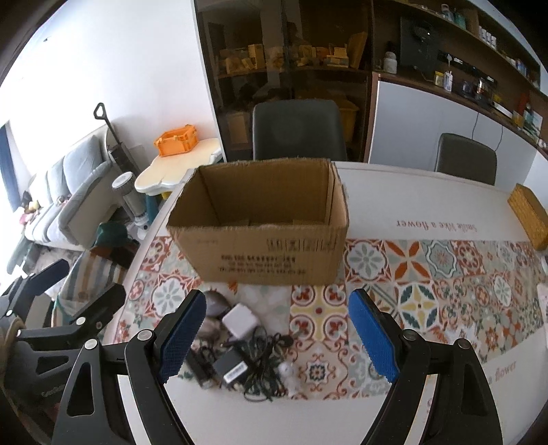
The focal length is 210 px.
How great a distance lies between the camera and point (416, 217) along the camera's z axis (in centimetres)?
41.8

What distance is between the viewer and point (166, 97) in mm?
1158

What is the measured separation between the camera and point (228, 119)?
106.3cm

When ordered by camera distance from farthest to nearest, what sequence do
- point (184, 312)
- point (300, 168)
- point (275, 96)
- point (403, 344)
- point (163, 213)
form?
1. point (275, 96)
2. point (163, 213)
3. point (300, 168)
4. point (184, 312)
5. point (403, 344)

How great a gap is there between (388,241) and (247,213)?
28.9cm

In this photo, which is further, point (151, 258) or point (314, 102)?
point (314, 102)

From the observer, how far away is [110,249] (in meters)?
0.404

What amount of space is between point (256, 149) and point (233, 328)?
2.442 ft

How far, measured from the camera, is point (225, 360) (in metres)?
0.244

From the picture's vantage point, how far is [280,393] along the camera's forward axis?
232mm

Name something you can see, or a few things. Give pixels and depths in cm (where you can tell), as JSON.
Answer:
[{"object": "cardboard box", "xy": [263, 233], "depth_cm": 23.3}, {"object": "dark cabinet", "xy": [284, 68], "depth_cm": 82.3}, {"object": "cables", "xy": [263, 363]}, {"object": "worktop", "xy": [411, 191], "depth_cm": 47.9}, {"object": "white adapter", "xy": [239, 321], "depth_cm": 28.3}]

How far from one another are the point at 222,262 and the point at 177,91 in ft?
4.951

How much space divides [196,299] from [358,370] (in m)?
0.265

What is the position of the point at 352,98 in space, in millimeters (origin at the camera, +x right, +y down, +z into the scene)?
(418, -766, 943)

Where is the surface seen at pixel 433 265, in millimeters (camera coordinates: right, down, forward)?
(309, 59, 332)

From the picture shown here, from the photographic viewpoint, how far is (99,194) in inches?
51.12

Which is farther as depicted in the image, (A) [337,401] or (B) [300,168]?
(B) [300,168]

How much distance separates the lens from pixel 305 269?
291mm
